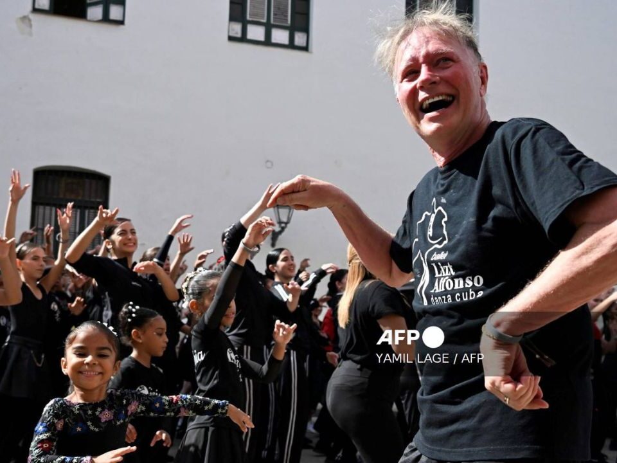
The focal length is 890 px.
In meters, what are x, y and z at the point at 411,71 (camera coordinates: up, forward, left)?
(0.46, 2.59, -0.30)

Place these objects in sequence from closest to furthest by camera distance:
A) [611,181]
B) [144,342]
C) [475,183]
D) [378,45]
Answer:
[611,181] < [475,183] < [378,45] < [144,342]

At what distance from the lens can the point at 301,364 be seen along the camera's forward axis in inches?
314

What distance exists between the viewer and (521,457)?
216 cm

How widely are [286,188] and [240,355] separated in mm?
3908

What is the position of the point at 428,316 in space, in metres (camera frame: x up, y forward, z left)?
(-0.23, 2.46, -0.33)

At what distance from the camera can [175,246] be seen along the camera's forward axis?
13.0m

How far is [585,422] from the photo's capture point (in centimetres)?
227

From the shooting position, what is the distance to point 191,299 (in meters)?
6.34

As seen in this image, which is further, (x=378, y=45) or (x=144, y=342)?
(x=144, y=342)

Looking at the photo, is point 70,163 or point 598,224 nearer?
point 598,224

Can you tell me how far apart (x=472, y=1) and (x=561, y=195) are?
14.2m

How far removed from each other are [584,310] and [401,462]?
67 centimetres

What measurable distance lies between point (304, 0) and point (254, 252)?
971 cm

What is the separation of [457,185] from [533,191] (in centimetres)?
36

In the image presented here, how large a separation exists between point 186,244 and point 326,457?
9.14 feet

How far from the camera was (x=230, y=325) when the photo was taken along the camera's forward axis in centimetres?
658

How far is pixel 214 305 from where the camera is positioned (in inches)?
219

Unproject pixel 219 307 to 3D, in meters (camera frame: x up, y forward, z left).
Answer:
(-0.47, 5.54, 0.56)

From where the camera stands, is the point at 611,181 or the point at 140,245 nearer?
the point at 611,181

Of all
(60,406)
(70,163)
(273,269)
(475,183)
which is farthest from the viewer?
(70,163)

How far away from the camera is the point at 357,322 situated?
18.7ft

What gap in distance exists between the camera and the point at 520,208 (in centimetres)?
217
